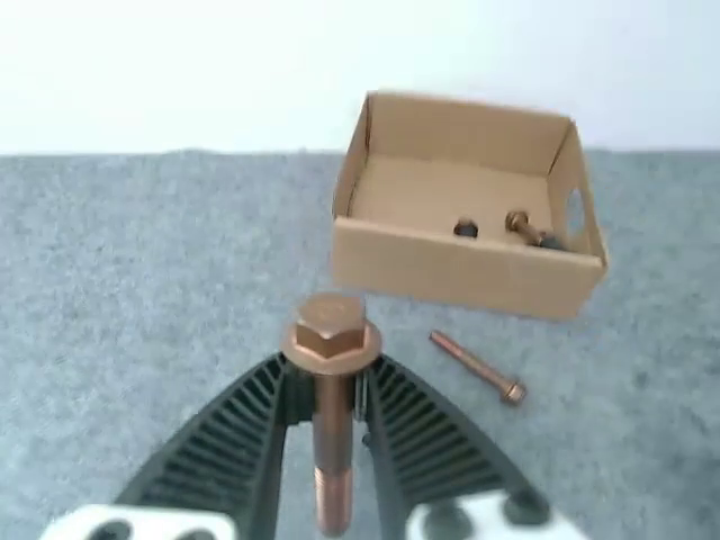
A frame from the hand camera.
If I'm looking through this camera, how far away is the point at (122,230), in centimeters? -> Its depth is about 42.6 centimeters.
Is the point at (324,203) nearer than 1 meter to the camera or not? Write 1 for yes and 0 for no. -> 1
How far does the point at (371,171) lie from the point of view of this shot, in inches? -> The point at (371,171) sits about 19.5 inches away.
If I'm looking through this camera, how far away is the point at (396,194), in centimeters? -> 47.5 centimeters from the camera.
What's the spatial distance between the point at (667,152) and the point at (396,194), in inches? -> They're about 12.4 inches apart.
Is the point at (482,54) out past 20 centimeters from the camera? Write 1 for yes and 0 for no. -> 1
